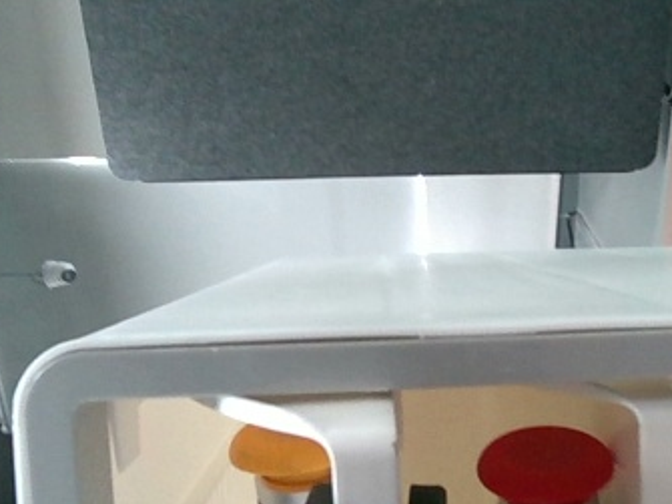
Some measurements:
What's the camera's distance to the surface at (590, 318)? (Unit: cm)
16.8 cm
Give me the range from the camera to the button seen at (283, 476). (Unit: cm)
18.8 cm
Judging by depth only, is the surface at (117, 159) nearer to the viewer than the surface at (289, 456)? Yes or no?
no
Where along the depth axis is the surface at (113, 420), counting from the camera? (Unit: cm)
18.8 cm
